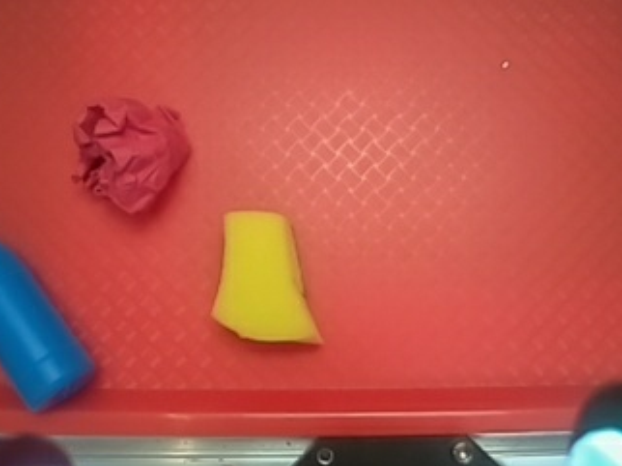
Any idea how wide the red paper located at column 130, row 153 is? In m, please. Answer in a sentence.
The width of the red paper located at column 130, row 153 is 0.04 m.
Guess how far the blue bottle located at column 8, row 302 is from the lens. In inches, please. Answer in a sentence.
In camera coordinates, the blue bottle located at column 8, row 302 has a depth of 10 in.
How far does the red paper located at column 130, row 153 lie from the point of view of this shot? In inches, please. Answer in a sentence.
From the lens, the red paper located at column 130, row 153 is about 10 in away.
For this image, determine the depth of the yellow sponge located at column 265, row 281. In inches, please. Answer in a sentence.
The distance from the camera to the yellow sponge located at column 265, row 281 is 10 in.
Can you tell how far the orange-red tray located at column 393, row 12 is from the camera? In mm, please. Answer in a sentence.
The distance from the camera to the orange-red tray located at column 393, row 12 is 302 mm.
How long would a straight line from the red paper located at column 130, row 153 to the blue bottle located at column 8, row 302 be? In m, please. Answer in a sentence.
distance from the red paper located at column 130, row 153 to the blue bottle located at column 8, row 302 is roughly 0.08 m
